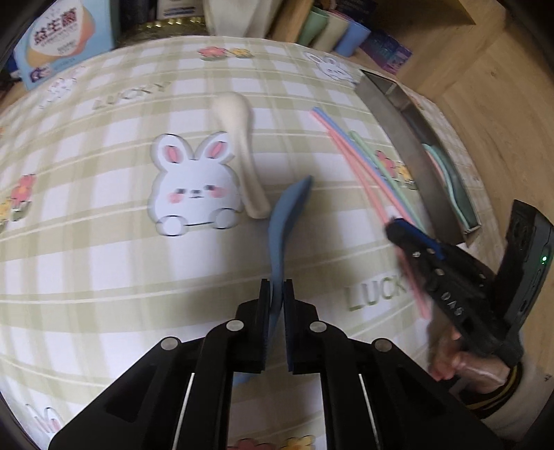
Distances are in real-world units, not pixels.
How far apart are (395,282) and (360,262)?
47mm

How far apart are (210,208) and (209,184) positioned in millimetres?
20

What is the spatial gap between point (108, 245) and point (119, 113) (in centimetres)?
14.1

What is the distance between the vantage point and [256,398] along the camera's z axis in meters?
0.112

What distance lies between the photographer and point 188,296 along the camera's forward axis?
12.4cm

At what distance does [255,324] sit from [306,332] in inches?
0.85

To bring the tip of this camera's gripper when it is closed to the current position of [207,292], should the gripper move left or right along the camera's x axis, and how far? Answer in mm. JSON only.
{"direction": "left", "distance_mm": 44}

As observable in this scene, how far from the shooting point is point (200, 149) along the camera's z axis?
0.160 meters

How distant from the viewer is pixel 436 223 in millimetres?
211

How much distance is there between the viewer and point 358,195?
7.50 inches

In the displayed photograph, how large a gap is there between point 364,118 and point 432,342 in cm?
29.5

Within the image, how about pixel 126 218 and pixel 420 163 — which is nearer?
pixel 126 218

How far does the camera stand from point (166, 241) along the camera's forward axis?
0.131m

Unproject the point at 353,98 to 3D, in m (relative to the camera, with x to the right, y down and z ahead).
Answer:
(0.115, -0.196, 0.259)

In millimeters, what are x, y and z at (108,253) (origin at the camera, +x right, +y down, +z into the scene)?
(-117, 17, 115)

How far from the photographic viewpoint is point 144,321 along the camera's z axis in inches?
4.32

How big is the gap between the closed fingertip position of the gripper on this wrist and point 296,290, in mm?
23

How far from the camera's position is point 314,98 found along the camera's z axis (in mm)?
227

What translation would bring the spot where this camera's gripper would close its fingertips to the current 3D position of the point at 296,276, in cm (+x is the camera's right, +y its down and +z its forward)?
(1.5, -0.2, 1.8)

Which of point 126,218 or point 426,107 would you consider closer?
point 126,218

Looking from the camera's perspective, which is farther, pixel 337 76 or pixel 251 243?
pixel 337 76

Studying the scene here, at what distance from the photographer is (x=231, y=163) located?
0.163 m

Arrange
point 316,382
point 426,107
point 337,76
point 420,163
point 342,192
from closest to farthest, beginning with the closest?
point 316,382 < point 342,192 < point 420,163 < point 337,76 < point 426,107

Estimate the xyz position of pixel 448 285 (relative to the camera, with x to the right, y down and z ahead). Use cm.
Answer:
(11.9, 3.8, 10.7)

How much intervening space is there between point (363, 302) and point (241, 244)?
108 millimetres

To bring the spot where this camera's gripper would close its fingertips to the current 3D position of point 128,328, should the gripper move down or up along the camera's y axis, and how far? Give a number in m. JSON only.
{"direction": "down", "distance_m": 0.030}

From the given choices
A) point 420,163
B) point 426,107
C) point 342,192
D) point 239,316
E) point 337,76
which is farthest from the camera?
point 426,107
